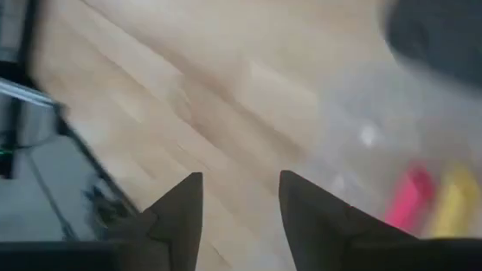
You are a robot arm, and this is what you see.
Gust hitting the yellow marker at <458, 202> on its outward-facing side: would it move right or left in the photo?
left
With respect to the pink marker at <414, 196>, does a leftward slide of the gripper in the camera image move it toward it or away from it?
away from it
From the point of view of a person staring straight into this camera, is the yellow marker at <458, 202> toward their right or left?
left
